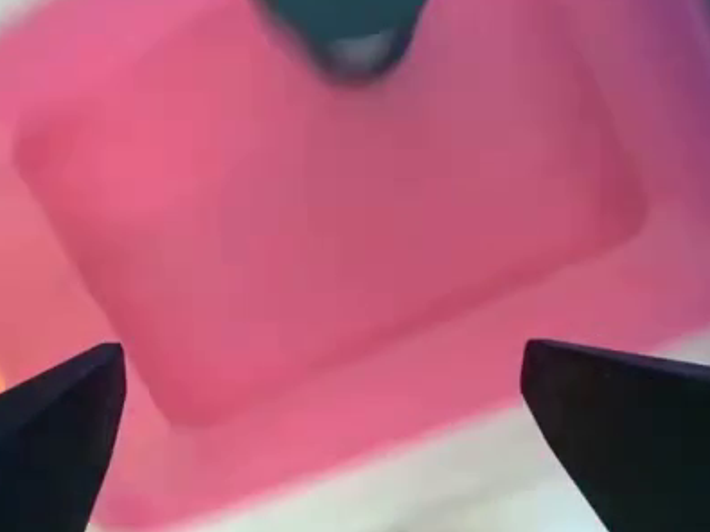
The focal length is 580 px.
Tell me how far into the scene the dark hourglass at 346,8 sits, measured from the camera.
It's 13.6 centimetres away.
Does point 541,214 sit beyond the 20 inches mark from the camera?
No.
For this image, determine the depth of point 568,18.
The camera is 23.1 centimetres from point 568,18.
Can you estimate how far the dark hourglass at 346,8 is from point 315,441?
Around 20.2 centimetres.
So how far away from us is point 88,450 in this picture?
Somewhere near 8.6 centimetres.
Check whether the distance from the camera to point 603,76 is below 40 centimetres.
Yes.
